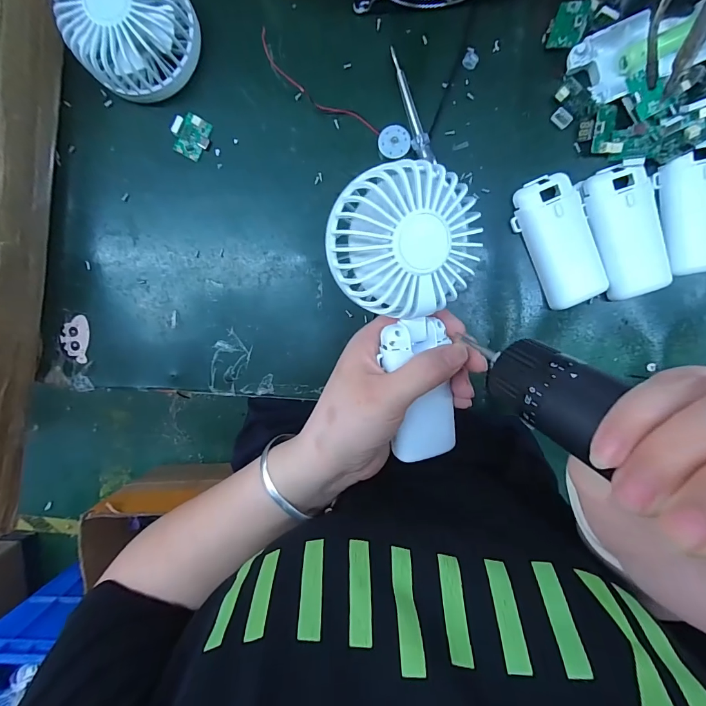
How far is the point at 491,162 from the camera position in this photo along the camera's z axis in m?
0.29

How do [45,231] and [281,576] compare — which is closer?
[281,576]

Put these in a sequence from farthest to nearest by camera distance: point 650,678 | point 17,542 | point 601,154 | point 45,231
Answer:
1. point 17,542
2. point 45,231
3. point 601,154
4. point 650,678

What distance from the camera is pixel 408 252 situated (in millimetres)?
204

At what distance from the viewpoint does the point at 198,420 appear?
109.2 cm

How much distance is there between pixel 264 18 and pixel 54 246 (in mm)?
245

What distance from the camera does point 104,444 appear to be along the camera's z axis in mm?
1081

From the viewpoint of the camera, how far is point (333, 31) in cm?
28.4

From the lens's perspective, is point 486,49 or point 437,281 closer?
point 437,281

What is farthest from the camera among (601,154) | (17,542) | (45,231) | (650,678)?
(17,542)

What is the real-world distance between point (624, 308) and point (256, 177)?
0.31 metres

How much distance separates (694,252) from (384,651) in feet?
1.10

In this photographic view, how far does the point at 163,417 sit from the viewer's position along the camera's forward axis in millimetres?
1052

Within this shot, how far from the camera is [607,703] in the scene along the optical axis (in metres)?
0.16

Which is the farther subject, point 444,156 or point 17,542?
point 17,542

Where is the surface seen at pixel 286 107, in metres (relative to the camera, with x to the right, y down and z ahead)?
(-0.051, -0.190, 0.293)

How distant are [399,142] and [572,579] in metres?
0.30

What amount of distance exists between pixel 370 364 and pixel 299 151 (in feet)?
0.60

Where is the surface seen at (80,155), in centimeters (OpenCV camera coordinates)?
(-22.1, -16.0, 30.6)

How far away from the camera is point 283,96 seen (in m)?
0.29

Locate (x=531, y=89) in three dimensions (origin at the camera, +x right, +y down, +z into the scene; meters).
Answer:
(0.131, -0.192, 0.276)

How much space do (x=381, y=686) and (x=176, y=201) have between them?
0.34 metres

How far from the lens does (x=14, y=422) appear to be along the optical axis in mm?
309
